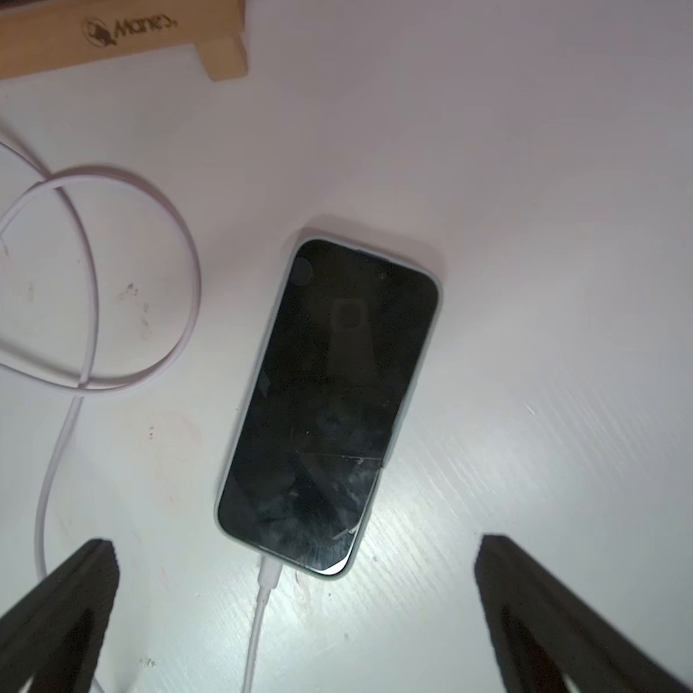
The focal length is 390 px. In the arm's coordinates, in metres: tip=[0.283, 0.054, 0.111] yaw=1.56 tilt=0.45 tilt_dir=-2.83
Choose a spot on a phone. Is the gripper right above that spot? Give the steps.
Phone: at (357, 301)
Where the gripper would land: (322, 443)
Offset right in the picture ≈ 0.016 m
Offset up in the picture ≈ 0.064 m
Picture right, in the arm's axes = (cos(yaw), sin(yaw)) = (cos(1.56), sin(1.56)) = (0.011, 1.000)
Picture up, in the arm's axes = (-sin(yaw), cos(yaw)) = (-1.000, 0.011)
Move = offset right × picture right + offset up × picture up = 0.016 × (0.011, 1.000) + 0.064 × (-1.000, 0.011) = (-0.064, 0.017) m
Target = tip + move = (0.283, 0.054) + (-0.064, 0.017) = (0.219, 0.071) m
Distance to move = √((-0.064)² + 0.017²) = 0.066 m
Lined up (within 0.02 m)? 0.066 ≥ 0.02, so no
